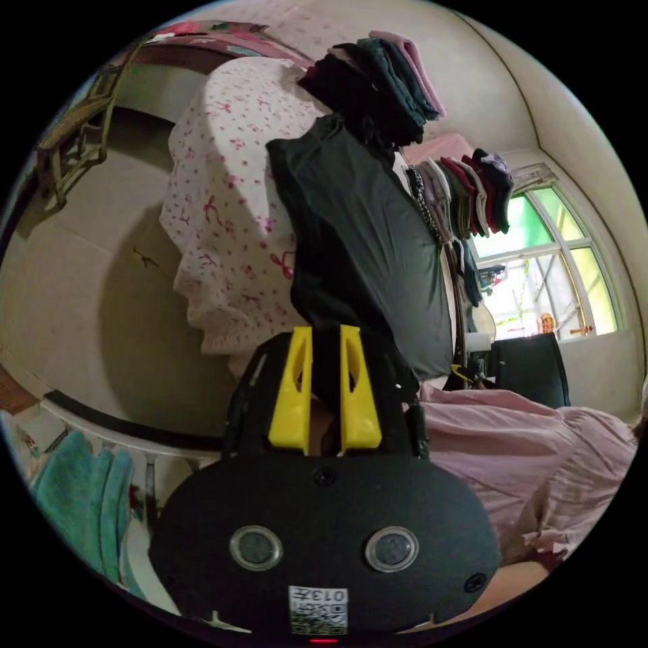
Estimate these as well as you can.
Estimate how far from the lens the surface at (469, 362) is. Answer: 1049 mm, roughly.
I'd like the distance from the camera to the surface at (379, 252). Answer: Its depth is about 316 mm.
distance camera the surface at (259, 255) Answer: About 177 mm from the camera.
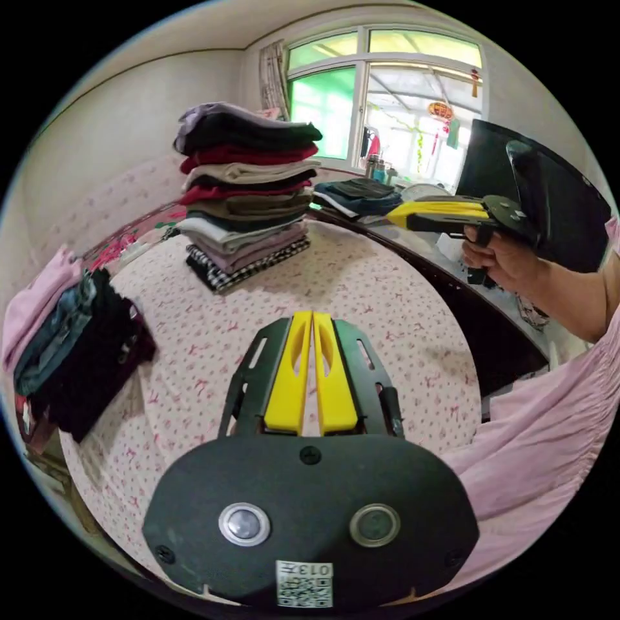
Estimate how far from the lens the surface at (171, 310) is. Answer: 457 mm, roughly.
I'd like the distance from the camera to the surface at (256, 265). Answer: Its depth is about 562 mm.
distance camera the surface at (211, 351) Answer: About 389 mm from the camera.
